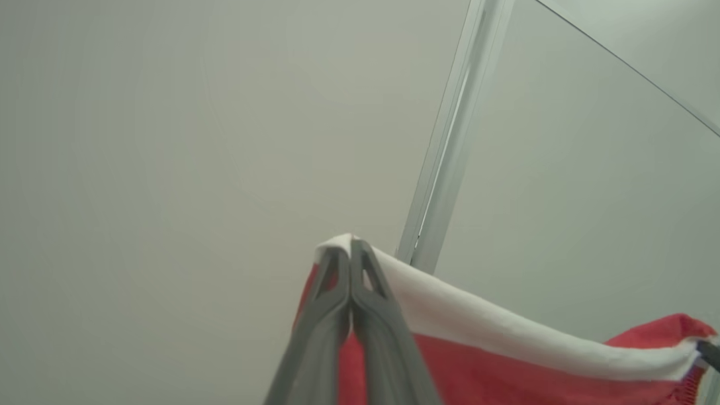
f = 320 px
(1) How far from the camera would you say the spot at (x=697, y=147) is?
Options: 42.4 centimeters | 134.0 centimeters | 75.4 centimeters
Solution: 75.4 centimeters
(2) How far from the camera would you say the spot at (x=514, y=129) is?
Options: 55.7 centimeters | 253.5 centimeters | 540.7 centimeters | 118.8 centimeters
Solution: 55.7 centimeters
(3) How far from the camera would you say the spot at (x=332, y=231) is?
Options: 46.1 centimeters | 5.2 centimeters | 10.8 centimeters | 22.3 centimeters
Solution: 46.1 centimeters
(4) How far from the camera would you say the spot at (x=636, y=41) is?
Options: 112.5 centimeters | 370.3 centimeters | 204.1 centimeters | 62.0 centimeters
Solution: 62.0 centimeters
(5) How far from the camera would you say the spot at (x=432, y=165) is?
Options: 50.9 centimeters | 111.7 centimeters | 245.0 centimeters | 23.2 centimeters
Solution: 50.9 centimeters
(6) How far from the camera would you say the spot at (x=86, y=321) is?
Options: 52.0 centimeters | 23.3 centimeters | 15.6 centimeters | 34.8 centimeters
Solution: 34.8 centimeters
